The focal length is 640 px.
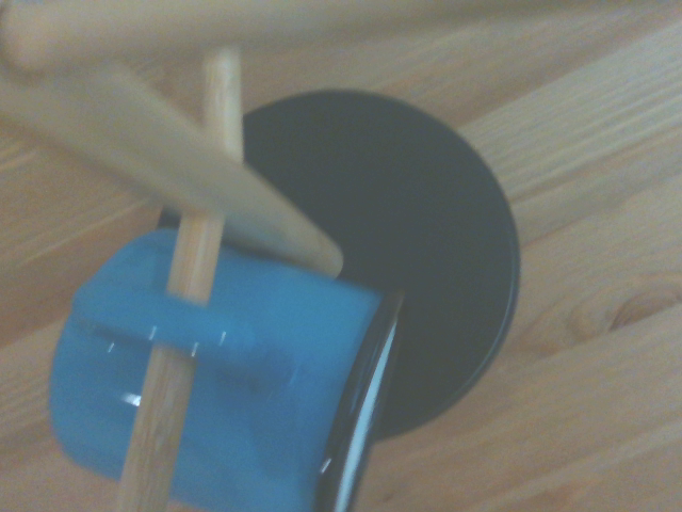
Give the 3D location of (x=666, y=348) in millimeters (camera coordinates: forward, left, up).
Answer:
(244, -123, -32)

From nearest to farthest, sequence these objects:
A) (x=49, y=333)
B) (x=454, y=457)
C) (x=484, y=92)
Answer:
1. (x=454, y=457)
2. (x=484, y=92)
3. (x=49, y=333)

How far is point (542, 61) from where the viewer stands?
0.272 meters

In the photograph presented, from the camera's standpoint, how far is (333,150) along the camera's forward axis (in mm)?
259

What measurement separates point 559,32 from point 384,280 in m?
0.131

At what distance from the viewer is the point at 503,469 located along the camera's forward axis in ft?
0.817

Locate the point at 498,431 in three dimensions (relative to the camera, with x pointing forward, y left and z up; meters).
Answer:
(0.252, -0.062, -0.065)

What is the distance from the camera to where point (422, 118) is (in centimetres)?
25.3

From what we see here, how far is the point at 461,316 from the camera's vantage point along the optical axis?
23.6 cm

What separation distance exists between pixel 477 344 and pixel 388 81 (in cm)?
12.5

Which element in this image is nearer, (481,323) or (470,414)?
(481,323)

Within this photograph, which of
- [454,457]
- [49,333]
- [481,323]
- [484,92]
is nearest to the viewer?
[481,323]

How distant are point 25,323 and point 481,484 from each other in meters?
0.217

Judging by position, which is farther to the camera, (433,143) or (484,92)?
(484,92)

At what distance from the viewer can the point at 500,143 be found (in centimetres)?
27.1

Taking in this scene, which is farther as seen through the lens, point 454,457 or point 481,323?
point 454,457

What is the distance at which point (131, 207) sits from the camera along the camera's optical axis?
30.4 centimetres

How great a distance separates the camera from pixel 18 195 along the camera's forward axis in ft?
1.045

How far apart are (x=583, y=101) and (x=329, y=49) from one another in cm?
11.3

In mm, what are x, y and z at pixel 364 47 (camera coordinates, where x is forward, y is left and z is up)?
(292, -12, 97)

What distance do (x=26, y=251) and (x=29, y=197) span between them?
27 millimetres

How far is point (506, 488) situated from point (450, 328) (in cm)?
6.7

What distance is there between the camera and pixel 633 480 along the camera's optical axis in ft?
0.784
